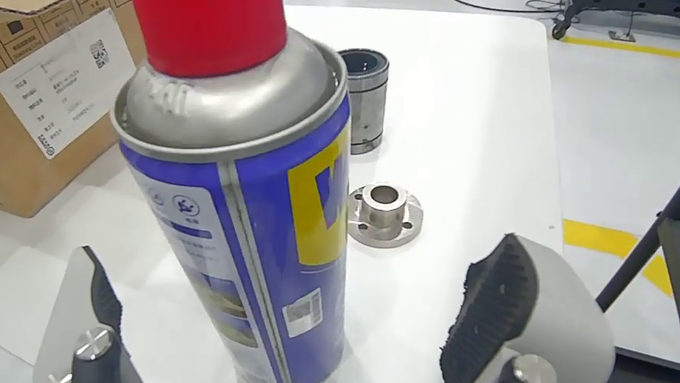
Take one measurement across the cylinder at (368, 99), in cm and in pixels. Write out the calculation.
Physical size ≈ 8.0 cm
Edges: (362, 48), (375, 147)
Apparent size = sqrt((375 - 362)^2 + (147 - 48)^2) = 100 px
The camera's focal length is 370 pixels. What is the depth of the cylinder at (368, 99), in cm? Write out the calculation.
Depth = focal length * physical size / apparent size = 370 * 8.0 / 100 = 29.6 cm
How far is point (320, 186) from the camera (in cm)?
9.6
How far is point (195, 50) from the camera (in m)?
0.079
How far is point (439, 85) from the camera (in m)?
0.377
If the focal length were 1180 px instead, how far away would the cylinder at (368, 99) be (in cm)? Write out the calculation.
Depth = focal length * physical size / apparent size = 1180 * 8.0 / 100 = 94.4 cm
